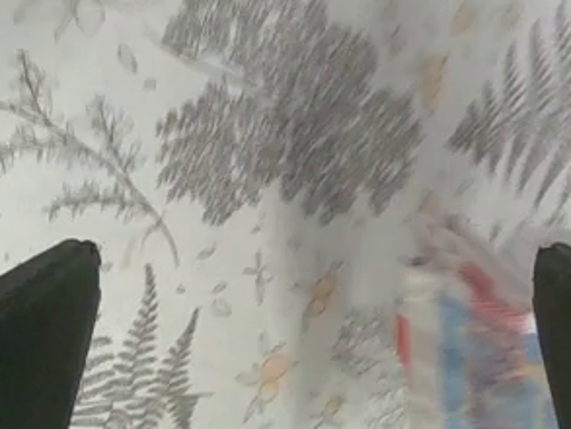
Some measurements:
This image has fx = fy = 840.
**Question:** Find the difference in distance from the camera, the point at 414,117 versus the towel at 492,416.
**Answer:** around 5.7 centimeters

